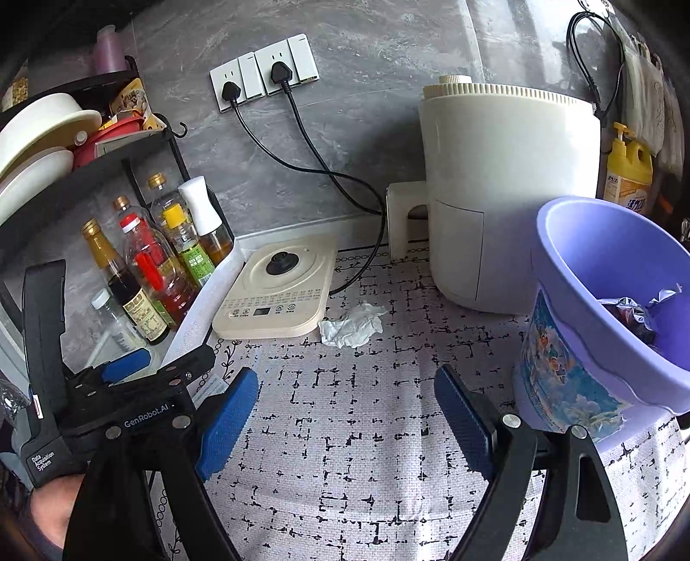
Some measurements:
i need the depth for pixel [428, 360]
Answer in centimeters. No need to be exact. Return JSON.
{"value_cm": 27}

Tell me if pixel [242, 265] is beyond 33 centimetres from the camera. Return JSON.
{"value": true}

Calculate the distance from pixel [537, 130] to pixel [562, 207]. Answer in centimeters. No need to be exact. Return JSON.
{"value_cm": 7}

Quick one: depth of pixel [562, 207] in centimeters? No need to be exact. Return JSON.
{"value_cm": 15}

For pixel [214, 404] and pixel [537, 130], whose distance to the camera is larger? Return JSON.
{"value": "pixel [537, 130]"}

